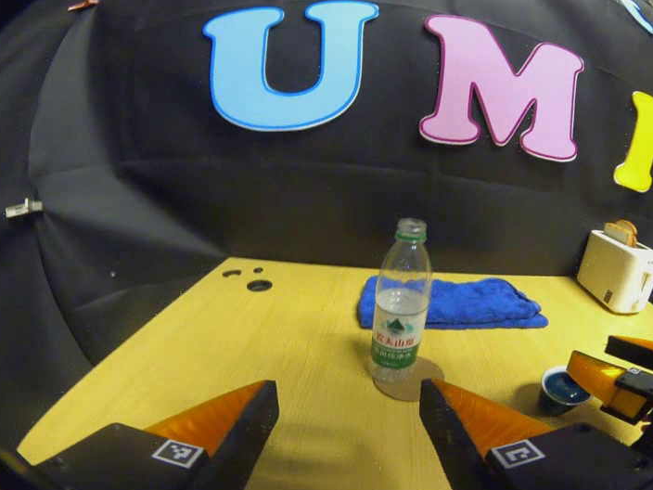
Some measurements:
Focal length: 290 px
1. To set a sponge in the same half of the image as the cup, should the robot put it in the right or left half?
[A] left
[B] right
B
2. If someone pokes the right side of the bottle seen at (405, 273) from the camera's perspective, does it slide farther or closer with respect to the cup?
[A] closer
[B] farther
B
